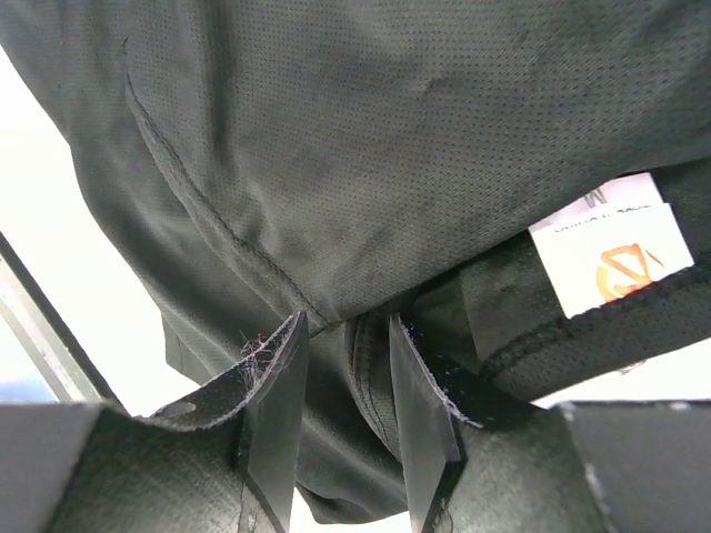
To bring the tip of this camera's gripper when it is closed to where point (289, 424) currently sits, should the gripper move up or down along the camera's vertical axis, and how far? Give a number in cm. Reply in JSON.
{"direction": "down", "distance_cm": 1.8}

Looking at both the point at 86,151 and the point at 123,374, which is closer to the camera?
the point at 86,151

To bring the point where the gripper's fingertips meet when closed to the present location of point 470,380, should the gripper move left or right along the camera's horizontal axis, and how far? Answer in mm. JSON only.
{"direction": "right", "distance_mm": 27}

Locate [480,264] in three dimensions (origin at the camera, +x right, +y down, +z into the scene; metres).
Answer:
(0.032, -0.001, 0.110)

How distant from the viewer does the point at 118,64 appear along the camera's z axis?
18.4 cm

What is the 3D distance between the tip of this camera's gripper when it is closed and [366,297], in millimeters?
24

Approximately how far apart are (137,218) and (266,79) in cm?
10.5

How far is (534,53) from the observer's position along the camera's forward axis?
0.086 m

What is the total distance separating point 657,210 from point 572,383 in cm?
4.2

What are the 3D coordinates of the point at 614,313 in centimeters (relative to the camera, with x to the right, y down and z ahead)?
(5.6, 1.0, 9.2)

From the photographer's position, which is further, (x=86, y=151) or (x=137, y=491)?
(x=86, y=151)

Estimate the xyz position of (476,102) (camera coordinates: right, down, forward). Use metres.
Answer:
(0.027, -0.036, 0.095)

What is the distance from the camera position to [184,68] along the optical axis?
0.146m

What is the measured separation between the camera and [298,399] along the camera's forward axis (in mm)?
122

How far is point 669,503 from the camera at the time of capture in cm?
3.0

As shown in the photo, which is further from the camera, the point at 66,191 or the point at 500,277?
the point at 66,191

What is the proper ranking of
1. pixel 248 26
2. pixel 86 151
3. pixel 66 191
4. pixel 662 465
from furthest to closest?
pixel 66 191 > pixel 86 151 > pixel 248 26 > pixel 662 465

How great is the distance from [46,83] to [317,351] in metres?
0.199

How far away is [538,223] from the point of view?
0.098 metres

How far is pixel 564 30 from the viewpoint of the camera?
3.26 inches

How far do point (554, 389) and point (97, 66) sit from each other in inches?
8.70

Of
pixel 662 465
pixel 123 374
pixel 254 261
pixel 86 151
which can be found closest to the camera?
pixel 662 465

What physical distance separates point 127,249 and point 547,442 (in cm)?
20.7

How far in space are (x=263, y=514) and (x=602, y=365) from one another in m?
0.074

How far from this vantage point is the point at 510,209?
9.4cm

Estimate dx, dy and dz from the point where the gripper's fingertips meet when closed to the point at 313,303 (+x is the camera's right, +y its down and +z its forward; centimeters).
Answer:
(-1.2, -0.8, 0.1)

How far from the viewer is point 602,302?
0.305 feet
